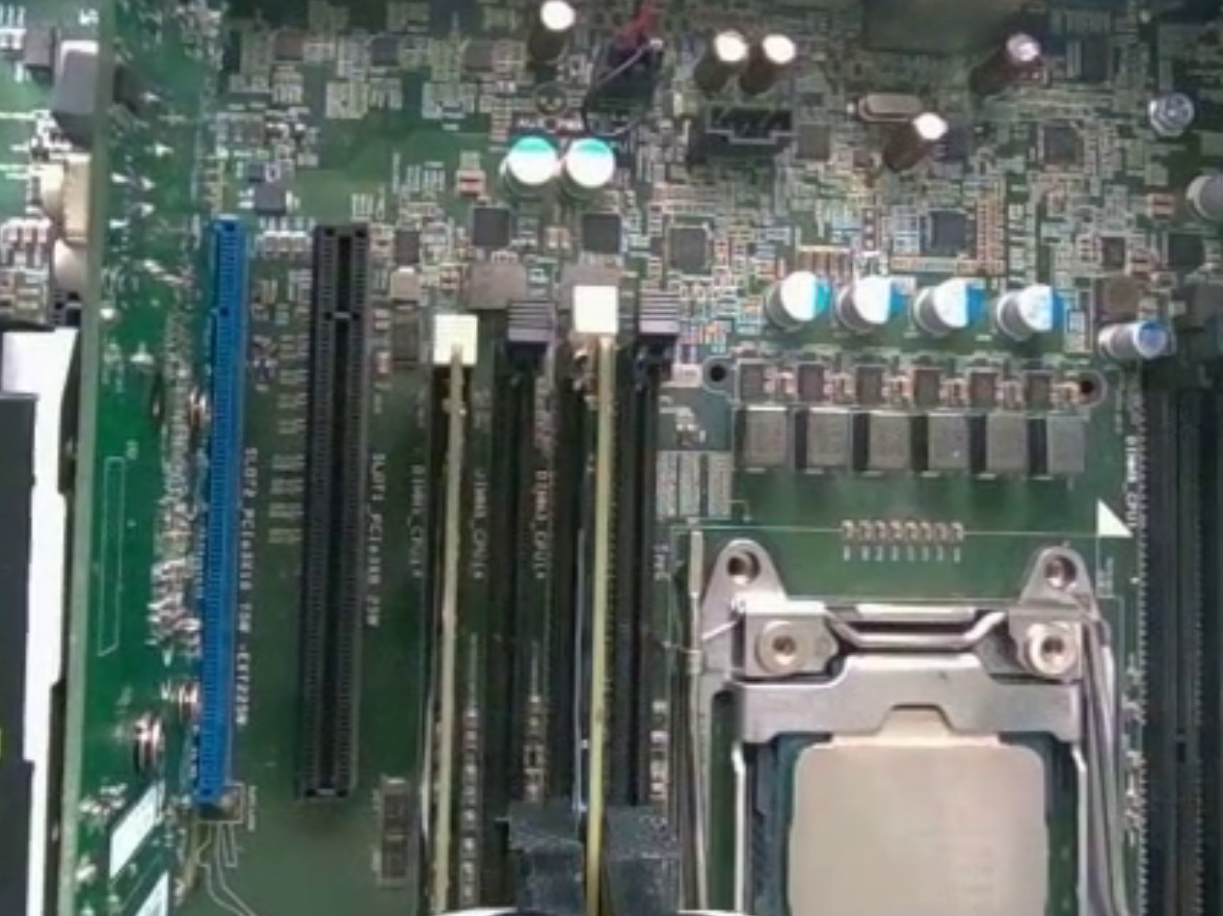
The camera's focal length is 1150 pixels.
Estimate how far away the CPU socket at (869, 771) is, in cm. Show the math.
Physical size: about 7.5 cm
Edge pixels: (690, 768), (1121, 776)
Apparent size = sqrt((1121 - 690)^2 + (776 - 768)^2) = 431 px
Depth = focal length * physical size / apparent size = 1150 * 7.5 / 431 = 20.0 cm
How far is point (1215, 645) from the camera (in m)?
0.198
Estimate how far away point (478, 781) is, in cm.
18.4
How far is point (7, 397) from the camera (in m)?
0.116
